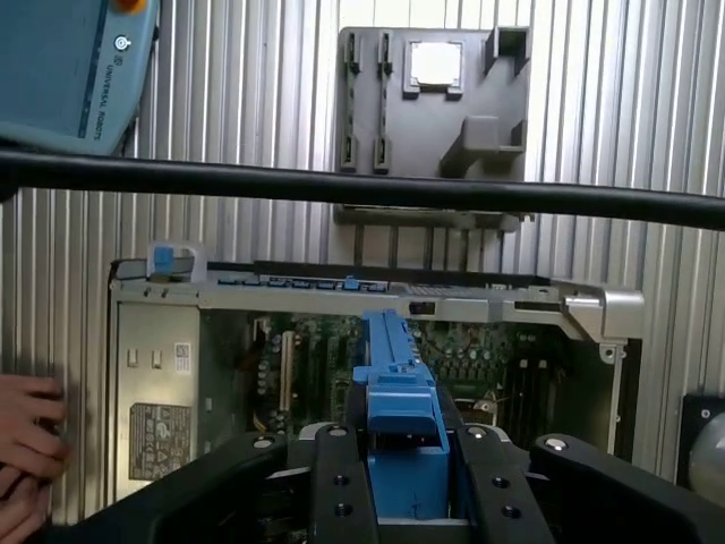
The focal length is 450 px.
Query: Would the disk at <397, 381> be farther from the viewpoint than the tray at <476, 135>? Reply YES or NO.
Result: NO.
Query: From the camera, how far is pixel <632, 370>?
Result: 0.338 m.
Query: Distance between the disk at <397, 381> and pixel <153, 355> please
Result: 0.288 m.
Query: Compared with pixel <301, 249>, is pixel <334, 499> closer to the camera? Reply YES or NO.
Result: YES.
Query: Find the distance between pixel <668, 127> and the camera.
Result: 0.490 m.
